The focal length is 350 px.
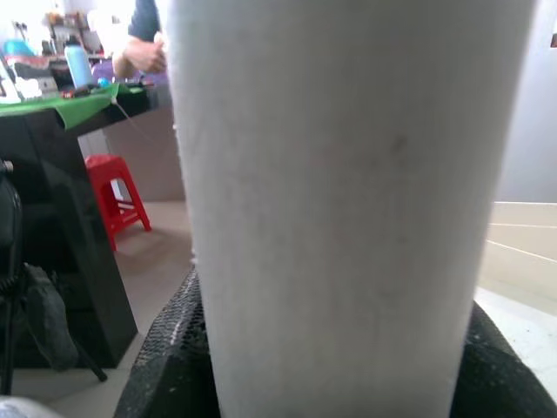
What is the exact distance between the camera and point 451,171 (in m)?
0.044

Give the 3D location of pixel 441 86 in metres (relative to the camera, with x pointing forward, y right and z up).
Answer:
(0.040, 0.018, 0.013)

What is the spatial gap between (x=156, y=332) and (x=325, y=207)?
3.9 cm

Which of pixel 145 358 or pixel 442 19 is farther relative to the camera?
pixel 145 358

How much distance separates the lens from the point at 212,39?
0.041m

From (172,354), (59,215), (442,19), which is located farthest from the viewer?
(59,215)

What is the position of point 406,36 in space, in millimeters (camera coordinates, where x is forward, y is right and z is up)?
(37, 13, 18)

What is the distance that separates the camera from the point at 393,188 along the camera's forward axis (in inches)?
1.73

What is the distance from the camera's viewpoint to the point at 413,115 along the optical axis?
0.040m

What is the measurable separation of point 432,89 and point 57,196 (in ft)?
3.124

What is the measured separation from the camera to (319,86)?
40 millimetres

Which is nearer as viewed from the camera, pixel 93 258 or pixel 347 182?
pixel 347 182

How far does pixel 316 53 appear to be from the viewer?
3.8cm

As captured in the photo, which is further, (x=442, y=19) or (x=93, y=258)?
(x=93, y=258)

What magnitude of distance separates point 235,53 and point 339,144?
1.6cm

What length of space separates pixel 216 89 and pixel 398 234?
3.0cm

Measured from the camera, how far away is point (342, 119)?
41mm

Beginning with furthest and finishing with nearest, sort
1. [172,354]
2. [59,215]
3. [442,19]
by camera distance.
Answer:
[59,215] → [172,354] → [442,19]

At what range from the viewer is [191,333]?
60mm

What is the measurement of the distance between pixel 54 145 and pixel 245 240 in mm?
974

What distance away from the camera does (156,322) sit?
66mm

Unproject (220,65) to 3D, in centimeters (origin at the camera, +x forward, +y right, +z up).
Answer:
(4.2, -0.7, 1.6)
